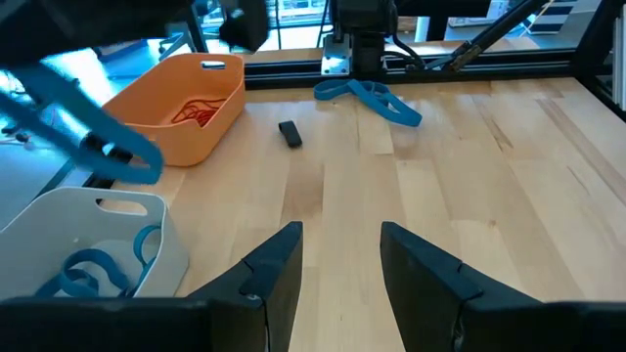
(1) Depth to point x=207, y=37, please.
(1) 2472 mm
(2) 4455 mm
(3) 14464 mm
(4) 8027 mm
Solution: 1
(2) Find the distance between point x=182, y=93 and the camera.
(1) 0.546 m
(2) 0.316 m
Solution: 1
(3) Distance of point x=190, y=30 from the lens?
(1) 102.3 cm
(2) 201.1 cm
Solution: 2
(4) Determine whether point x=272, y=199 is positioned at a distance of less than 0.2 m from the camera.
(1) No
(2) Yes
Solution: 1
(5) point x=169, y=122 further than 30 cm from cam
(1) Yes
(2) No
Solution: 1
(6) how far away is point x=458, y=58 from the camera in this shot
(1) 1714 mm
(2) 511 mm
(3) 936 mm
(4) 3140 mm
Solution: 2
